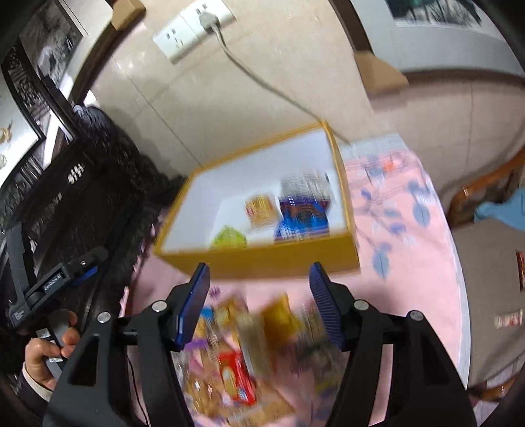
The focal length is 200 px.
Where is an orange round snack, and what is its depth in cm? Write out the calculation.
Location: (260, 208)
Endpoints: (256, 195), (266, 225)
Apparent size = sqrt((266 - 256)^2 + (225 - 195)^2) = 32 px
True size ≈ 6.5 cm
Distance from the camera = focal length * true size / apparent size = 200 * 6.5 / 32 = 40.6 cm
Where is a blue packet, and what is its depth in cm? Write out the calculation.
Location: (303, 218)
Endpoints: (279, 206), (328, 208)
Apparent size = sqrt((328 - 279)^2 + (208 - 206)^2) = 49 px
True size ≈ 8.5 cm
Distance from the camera = focal length * true size / apparent size = 200 * 8.5 / 49 = 34.7 cm
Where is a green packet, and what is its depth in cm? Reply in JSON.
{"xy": [228, 236], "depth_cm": 41.8}
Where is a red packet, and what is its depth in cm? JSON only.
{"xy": [236, 377], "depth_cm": 20.5}
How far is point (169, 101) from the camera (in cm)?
40.0
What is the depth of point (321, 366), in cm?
19.1
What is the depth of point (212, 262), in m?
0.282
